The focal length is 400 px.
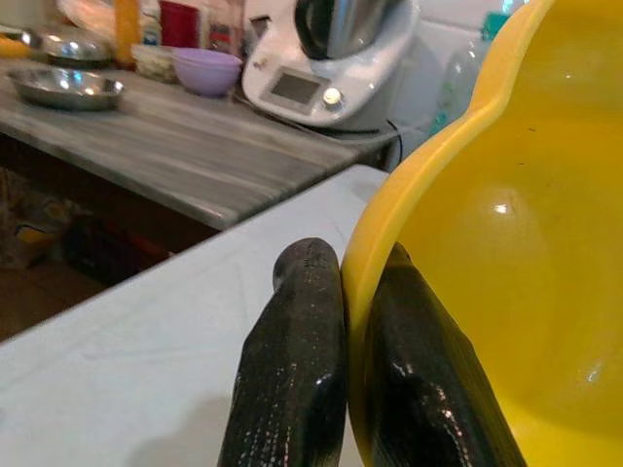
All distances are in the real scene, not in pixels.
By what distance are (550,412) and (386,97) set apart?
0.72m

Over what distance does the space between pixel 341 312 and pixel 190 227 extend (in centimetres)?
36.0

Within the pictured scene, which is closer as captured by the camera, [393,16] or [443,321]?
[443,321]

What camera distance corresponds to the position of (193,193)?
0.41 m

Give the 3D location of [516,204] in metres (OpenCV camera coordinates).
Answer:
(0.068, -0.007, 0.132)

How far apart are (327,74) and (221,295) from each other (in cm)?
59.3

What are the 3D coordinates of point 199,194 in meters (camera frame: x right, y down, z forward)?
(-0.118, -0.034, 0.410)

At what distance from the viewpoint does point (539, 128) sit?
0.413ft

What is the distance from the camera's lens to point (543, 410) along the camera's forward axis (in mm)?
145

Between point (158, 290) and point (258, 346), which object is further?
point (158, 290)

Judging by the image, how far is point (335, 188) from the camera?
525 mm

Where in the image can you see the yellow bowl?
(506,224)

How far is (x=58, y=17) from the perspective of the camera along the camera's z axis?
1.09 m

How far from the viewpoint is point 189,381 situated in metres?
0.20

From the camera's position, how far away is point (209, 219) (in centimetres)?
38.2

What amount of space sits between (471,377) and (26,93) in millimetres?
663

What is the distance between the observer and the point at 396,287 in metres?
0.07

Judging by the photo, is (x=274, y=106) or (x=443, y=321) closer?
(x=443, y=321)
